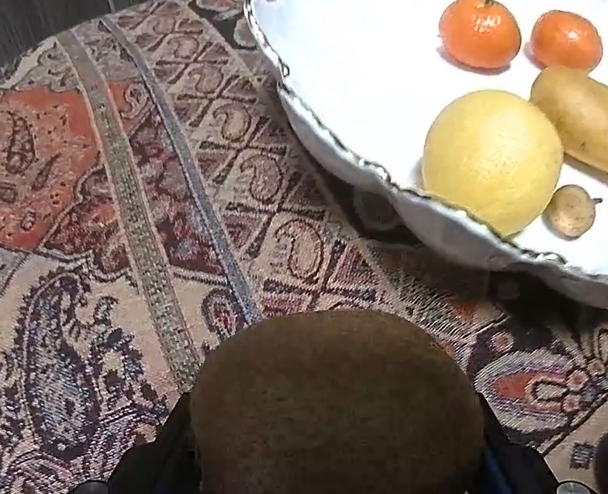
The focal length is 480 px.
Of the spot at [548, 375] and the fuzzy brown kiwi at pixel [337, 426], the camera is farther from the spot at [548, 375].
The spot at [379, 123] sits 217 millimetres from the camera.
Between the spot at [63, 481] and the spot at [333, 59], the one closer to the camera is the spot at [63, 481].
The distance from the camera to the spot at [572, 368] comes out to 162 millimetres.
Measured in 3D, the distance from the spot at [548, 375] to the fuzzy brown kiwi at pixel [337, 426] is 125 millimetres.
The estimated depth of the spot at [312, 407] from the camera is 77 millimetres.
